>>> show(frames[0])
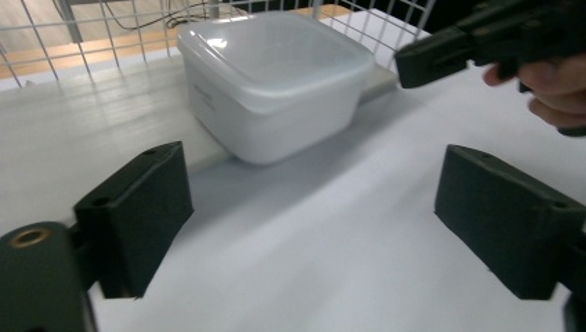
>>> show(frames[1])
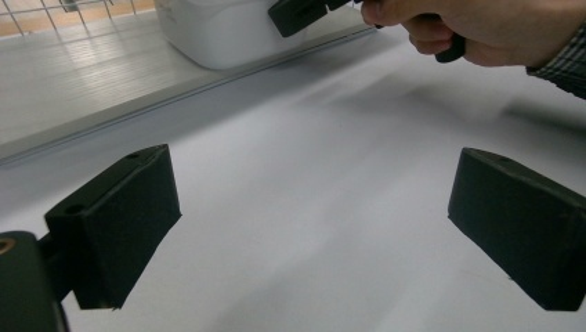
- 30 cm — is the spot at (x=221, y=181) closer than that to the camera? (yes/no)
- Yes.
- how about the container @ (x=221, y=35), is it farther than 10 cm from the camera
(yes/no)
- Yes.
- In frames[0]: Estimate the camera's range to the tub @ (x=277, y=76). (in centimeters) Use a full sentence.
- Looking through the camera, the tub @ (x=277, y=76) is about 18.7 cm away.
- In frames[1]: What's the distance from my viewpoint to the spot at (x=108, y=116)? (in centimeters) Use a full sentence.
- The z-distance from the camera to the spot at (x=108, y=116) is 20.9 cm.
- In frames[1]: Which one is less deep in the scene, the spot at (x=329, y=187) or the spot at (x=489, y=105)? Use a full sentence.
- In the comparison between the spot at (x=329, y=187) and the spot at (x=489, y=105), the closer to the camera is the spot at (x=329, y=187).
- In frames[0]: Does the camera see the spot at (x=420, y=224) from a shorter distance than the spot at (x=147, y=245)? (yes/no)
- No.
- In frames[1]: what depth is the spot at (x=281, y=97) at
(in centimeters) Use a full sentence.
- The camera sees the spot at (x=281, y=97) at a depth of 26.2 cm.
